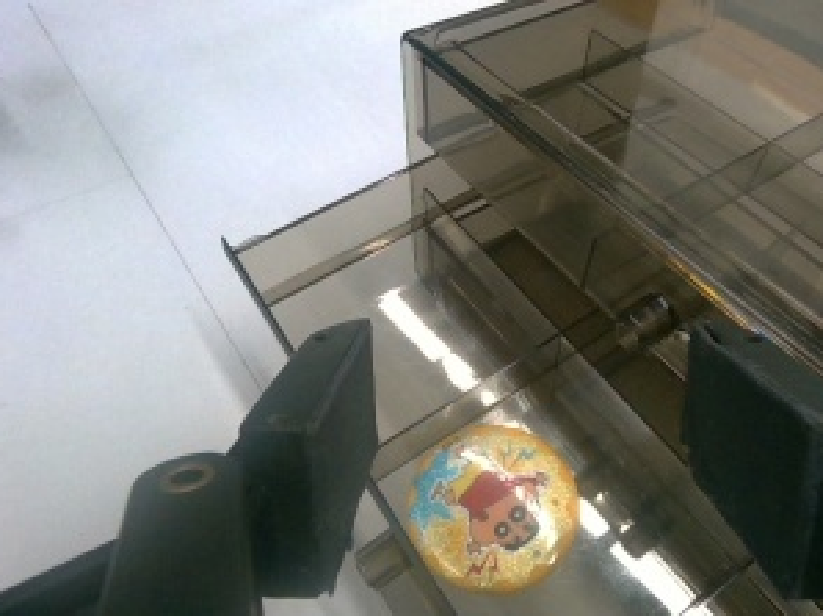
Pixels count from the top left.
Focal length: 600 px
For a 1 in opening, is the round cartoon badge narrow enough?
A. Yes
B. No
B
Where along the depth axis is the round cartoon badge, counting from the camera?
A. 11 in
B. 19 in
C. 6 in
C
